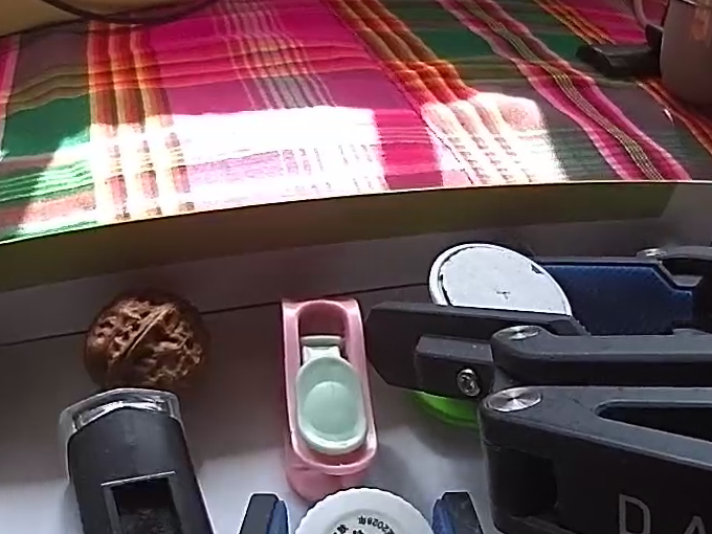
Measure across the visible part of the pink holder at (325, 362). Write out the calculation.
True span ≈ 1.7 cm
Opposite edges: (286, 400), (369, 398)
Span in pixels = √((369 - 286)² + (400 - 398)²) = 83 px
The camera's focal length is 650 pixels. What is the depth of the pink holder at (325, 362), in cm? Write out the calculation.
Depth = focal length · true span / span in pixels = 650 · 1.7 / 83 = 13.3 cm
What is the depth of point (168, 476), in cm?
11.7
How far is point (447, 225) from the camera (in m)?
0.17
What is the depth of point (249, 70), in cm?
25.5
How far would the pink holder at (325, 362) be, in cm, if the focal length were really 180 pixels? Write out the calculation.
Depth = focal length · true span / span in pixels = 180 · 1.7 / 83 = 3.7 cm
